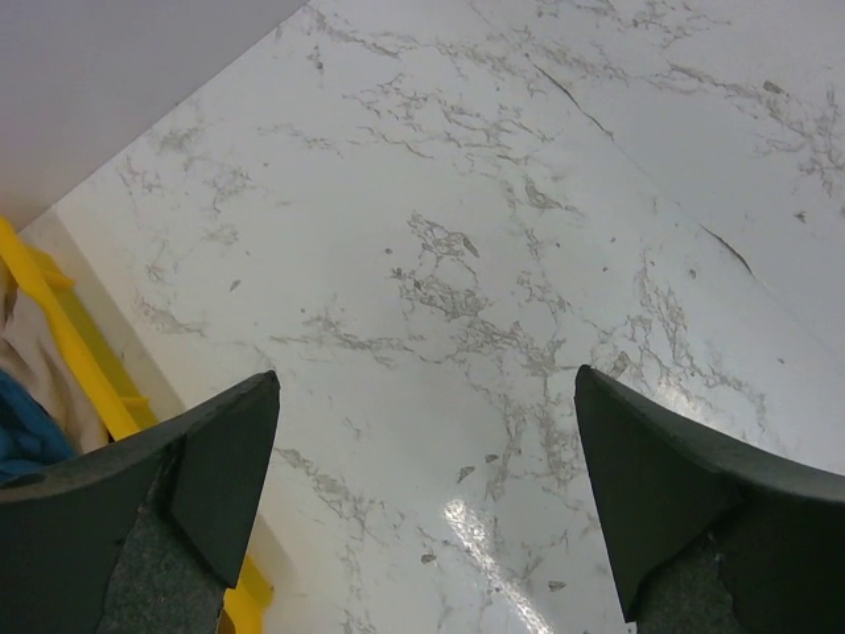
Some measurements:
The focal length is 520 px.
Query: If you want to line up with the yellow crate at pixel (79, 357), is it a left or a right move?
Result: Left
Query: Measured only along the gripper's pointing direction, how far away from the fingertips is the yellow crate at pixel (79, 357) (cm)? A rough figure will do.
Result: 12 cm
